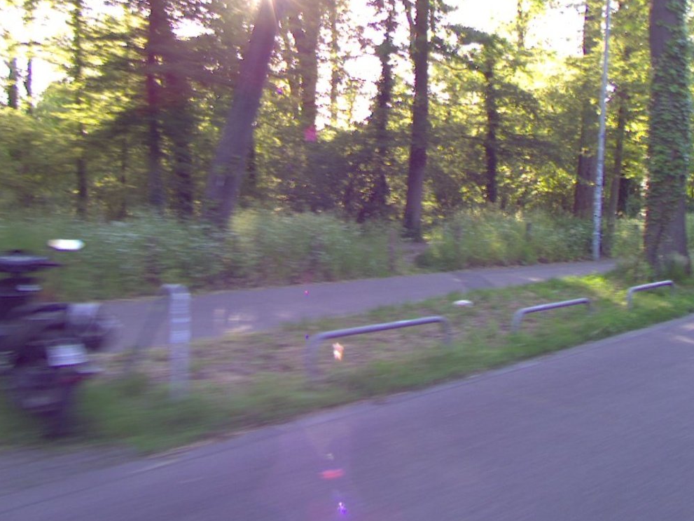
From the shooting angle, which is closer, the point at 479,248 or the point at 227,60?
the point at 227,60

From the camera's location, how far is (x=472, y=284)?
12215 mm

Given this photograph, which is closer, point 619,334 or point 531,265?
point 619,334

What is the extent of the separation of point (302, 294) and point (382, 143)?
1103cm

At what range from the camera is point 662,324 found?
9.94 metres

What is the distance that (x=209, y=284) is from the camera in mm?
10558

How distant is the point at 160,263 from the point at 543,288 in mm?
6137

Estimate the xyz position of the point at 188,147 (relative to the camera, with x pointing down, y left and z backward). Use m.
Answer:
(-2.84, 4.19, -17.87)

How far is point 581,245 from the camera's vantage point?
18920mm

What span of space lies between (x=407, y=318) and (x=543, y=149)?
18.1 meters

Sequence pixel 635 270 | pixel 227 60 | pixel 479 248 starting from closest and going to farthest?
pixel 635 270, pixel 227 60, pixel 479 248

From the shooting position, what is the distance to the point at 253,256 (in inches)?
448

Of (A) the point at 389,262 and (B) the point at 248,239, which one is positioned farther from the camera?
(A) the point at 389,262

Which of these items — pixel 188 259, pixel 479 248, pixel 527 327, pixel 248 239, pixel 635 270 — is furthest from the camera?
pixel 479 248

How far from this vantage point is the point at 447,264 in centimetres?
1478

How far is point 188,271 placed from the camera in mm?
10451

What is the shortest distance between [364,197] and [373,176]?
27.6 inches

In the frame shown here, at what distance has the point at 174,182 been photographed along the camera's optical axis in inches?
720

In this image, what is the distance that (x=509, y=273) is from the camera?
553 inches

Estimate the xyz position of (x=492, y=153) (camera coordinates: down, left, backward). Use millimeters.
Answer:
(-3809, -5360, -26075)

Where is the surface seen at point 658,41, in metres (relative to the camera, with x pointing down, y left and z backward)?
(-3.86, -5.67, -12.96)

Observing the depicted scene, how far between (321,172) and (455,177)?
385 inches

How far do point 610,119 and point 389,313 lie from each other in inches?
552
